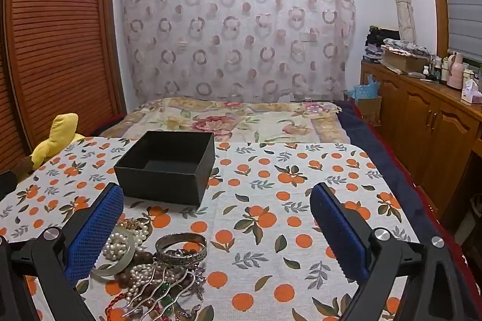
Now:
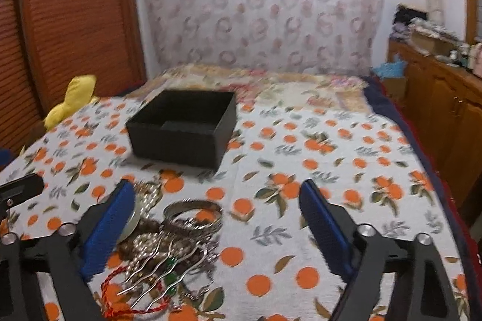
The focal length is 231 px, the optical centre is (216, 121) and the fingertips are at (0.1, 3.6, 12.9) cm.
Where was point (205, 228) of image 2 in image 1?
[193, 257]
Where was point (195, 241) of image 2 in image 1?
[184, 268]
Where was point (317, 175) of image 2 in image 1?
[289, 206]
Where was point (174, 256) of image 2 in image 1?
[168, 282]
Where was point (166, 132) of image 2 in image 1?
[151, 173]
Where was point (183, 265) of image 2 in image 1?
[176, 288]
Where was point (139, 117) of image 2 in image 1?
[125, 159]
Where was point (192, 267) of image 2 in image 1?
[184, 290]
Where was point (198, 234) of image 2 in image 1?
[187, 262]
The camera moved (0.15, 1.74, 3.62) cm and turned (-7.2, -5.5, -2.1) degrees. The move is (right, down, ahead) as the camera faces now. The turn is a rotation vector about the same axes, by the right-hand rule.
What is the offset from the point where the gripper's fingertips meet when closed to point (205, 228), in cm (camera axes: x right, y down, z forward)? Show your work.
Match in image 1: (193, 257)
Lens distortion: too large to triangulate
Estimated depth ≈ 18.0 cm
Right of the camera ≈ -0.9 cm
Down from the camera ≈ 9.0 cm
From the fingertips = (right, down, depth) - fingertips = (-0.9, 9.0, 18.0) - (0.1, 3.6, 12.9) = (-1.0, 5.4, 5.1) cm
Would the fingertips close on that exact spot? no
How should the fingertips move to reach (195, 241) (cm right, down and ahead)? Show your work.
Match in image 1: (184, 268)
Lens distortion: too large to triangulate
Estimated depth ≈ 17.7 cm
Right of the camera ≈ -1.8 cm
Down from the camera ≈ 10.2 cm
From the fingertips = (right, down, depth) - fingertips = (-1.8, 10.2, 17.7) - (0.1, 3.6, 12.9) = (-1.9, 6.6, 4.8) cm
Would the fingertips close on that exact spot? no
